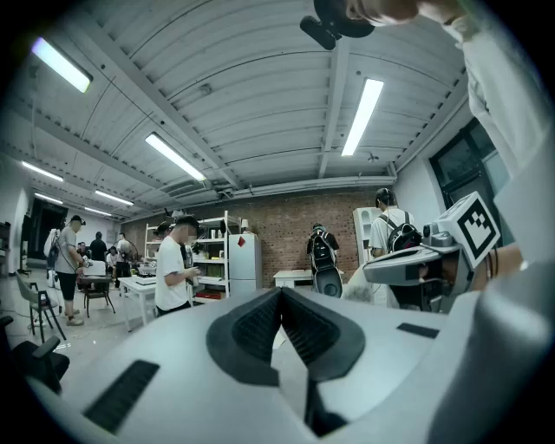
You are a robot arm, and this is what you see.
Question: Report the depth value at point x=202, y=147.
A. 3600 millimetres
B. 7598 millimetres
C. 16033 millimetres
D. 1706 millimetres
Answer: D.

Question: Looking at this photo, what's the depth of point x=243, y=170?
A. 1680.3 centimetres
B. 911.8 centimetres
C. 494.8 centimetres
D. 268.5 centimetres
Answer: D.

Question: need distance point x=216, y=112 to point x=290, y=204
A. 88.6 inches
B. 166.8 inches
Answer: A.

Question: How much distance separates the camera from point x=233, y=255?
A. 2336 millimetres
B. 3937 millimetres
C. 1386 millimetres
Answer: A.

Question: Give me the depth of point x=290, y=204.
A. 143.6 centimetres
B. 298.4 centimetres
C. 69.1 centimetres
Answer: B.

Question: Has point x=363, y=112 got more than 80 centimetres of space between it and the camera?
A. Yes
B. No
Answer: A.

